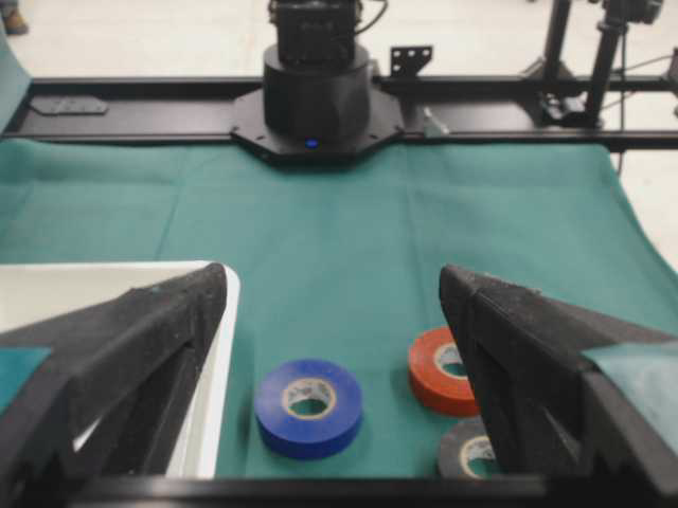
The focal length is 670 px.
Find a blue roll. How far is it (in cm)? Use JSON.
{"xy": [298, 436], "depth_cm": 44.8}
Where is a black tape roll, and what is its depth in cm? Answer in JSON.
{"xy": [464, 452], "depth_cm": 43.9}
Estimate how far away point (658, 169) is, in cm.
231.8
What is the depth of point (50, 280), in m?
0.557
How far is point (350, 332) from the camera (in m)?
0.556
